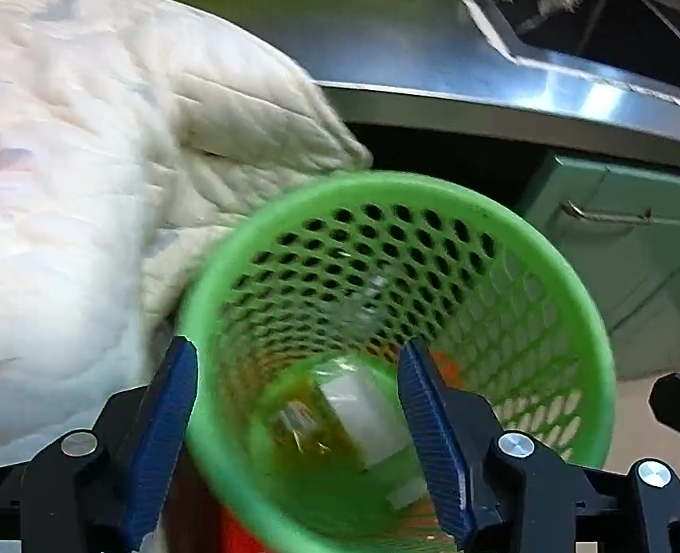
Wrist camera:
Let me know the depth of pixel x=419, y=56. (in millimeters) 338 millimeters
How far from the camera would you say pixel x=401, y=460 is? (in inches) 18.0 inches
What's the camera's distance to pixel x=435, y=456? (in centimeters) 9.0 centimeters
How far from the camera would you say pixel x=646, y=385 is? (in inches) 39.6 inches
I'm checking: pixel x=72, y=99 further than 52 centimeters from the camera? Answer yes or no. no
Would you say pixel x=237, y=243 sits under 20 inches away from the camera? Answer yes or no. yes
